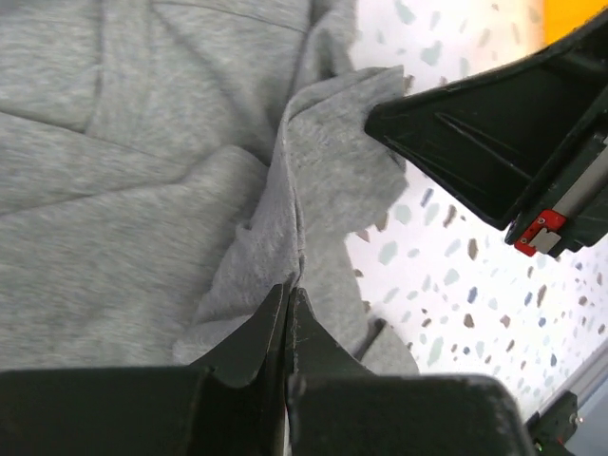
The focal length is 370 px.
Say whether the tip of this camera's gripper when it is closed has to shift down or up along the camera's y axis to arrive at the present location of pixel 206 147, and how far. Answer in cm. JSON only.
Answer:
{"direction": "up", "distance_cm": 6.6}

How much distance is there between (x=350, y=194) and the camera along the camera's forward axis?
0.679ft

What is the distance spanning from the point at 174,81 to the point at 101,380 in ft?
0.547

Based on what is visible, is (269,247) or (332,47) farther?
(332,47)

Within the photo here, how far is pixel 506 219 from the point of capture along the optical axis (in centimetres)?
14.0

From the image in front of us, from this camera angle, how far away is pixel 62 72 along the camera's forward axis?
0.152 meters

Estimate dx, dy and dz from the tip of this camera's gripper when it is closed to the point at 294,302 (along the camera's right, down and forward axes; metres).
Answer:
(0.003, -0.001, -0.029)

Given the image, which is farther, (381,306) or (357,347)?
(381,306)

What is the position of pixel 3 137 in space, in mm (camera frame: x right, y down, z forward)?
(-117, -36, 140)

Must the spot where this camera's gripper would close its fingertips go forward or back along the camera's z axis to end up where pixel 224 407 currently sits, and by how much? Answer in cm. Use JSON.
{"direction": "back", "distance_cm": 10.4}

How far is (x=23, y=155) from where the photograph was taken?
0.470 feet

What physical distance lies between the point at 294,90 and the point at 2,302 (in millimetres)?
162

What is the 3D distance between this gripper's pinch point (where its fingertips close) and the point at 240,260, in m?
0.033

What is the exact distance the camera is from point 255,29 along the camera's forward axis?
0.598 feet

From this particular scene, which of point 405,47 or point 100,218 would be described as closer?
point 100,218

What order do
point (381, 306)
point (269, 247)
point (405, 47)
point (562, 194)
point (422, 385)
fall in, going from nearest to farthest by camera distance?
point (422, 385) < point (562, 194) < point (269, 247) < point (405, 47) < point (381, 306)

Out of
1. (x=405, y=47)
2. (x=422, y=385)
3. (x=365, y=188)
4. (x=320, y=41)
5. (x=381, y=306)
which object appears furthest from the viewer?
(x=381, y=306)

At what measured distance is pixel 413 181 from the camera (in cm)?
27.7

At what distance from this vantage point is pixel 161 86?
0.169 meters

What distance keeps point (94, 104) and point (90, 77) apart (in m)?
0.011

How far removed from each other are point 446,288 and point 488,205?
193 mm

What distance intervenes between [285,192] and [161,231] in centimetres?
6.4

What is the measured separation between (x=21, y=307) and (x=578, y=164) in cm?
21.8

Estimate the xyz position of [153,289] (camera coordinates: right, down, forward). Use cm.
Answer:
(-7.7, 2.8, 18.1)

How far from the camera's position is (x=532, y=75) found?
0.127 m

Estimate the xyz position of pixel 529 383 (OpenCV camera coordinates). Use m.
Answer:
(0.260, 0.181, 0.435)

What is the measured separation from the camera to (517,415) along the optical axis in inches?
1.26
